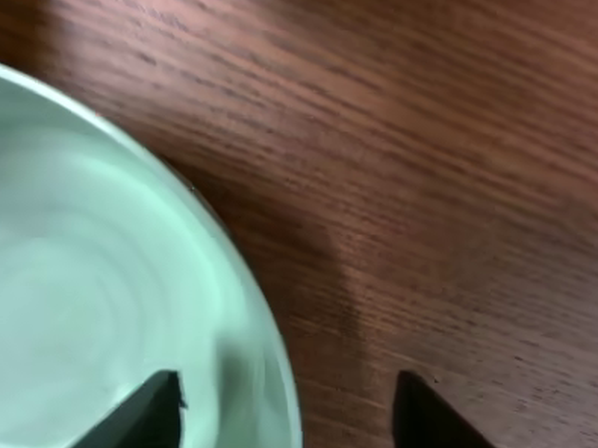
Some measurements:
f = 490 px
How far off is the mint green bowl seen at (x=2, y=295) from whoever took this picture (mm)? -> 116 mm
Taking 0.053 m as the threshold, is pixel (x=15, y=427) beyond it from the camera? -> yes
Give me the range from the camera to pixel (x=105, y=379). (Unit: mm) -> 122 mm
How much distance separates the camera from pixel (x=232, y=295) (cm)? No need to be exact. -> 11 cm
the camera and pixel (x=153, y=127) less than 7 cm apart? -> no
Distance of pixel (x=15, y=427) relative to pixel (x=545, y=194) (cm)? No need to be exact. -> 14 cm
